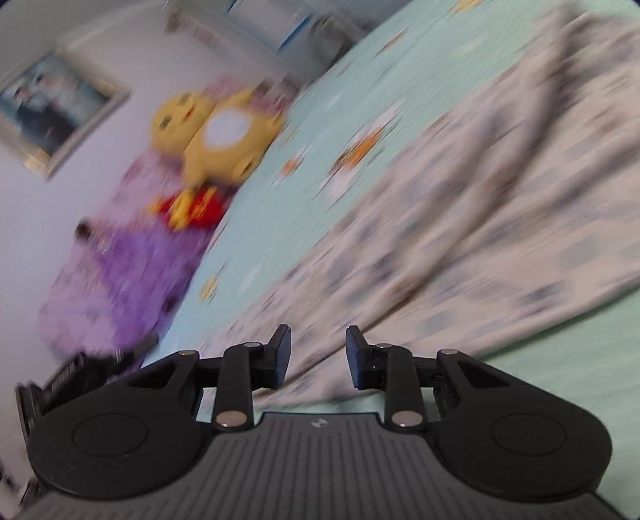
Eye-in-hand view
Point to a white belly.
Answer: (218, 136)
From where this photo was taken, how far away is the spot at (321, 179)?
Answer: 17.7 inches
Does this frame include the purple ruffled cushion? True or false?
Answer: true
Give a pixel on a small red plush toy, and its distance along the optical axis in inches.
Answer: (192, 206), 43.1 inches
